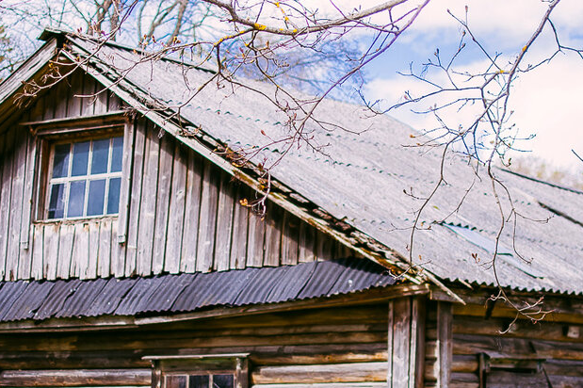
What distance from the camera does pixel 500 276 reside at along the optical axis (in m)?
10.2

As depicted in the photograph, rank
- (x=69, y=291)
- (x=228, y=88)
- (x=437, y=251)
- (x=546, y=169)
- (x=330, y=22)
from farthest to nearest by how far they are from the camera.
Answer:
1. (x=546, y=169)
2. (x=228, y=88)
3. (x=69, y=291)
4. (x=437, y=251)
5. (x=330, y=22)

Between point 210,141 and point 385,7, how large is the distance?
5038mm

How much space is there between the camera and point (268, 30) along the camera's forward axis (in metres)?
6.29

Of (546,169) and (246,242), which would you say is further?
(546,169)

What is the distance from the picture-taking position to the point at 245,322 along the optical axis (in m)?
11.2

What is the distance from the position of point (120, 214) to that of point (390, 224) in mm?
3340

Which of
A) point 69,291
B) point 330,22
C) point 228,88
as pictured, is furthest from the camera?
point 228,88

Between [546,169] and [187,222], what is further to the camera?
[546,169]

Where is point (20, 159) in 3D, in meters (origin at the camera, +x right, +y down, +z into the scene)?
(-3.37, -0.42, 13.32)

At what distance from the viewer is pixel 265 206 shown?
35.9 ft

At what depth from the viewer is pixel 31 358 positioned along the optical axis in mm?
12610

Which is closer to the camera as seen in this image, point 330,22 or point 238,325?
point 330,22

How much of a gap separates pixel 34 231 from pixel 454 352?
5.44 m

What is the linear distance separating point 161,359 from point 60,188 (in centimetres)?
281

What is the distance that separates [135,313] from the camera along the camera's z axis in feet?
36.4

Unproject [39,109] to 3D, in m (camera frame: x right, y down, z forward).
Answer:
(-3.10, -1.03, 13.23)

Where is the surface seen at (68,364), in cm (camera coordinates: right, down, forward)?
(-259, 198, 1232)

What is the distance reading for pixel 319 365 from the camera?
1064 cm

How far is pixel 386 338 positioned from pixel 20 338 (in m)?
4.85

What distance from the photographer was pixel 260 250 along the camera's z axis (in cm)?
1110

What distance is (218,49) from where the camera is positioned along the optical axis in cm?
648

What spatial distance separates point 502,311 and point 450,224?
5.09ft
